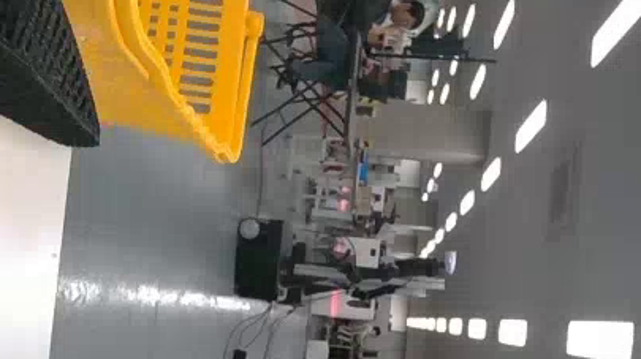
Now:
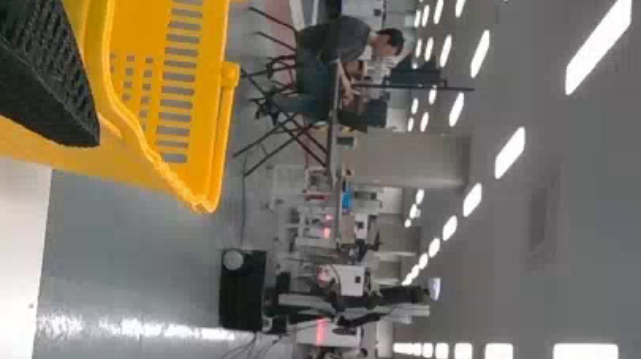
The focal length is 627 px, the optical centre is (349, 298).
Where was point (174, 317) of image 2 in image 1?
[190, 284]
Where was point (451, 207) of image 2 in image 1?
[470, 182]
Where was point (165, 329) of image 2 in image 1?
[181, 296]
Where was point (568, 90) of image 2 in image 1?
[594, 62]
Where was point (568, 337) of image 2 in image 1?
[585, 314]
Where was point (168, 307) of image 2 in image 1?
[184, 275]
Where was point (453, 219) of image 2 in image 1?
[471, 193]
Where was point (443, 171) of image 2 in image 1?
[463, 145]
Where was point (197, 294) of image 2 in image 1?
[213, 263]
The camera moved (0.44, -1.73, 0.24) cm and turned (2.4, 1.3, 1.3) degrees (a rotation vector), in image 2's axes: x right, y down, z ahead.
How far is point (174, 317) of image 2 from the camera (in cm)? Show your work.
Match in image 1: (190, 284)
Lens distortion: small
Corrected for the turn = (190, 284) rotated by (-2.4, -1.3, -1.3) degrees = (175, 314)
Parallax in y = 314 - 317 = -3 px, too small to triangulate
Depth ≈ 350.3 cm
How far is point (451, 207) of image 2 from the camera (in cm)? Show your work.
Match in image 1: (470, 182)
Lens distortion: small
Corrected for the turn = (470, 182) rotated by (-2.4, -1.3, -1.3) degrees = (452, 207)
Parallax in x = 452 - 451 = 1 px, too small to triangulate
Depth ≈ 840.3 cm
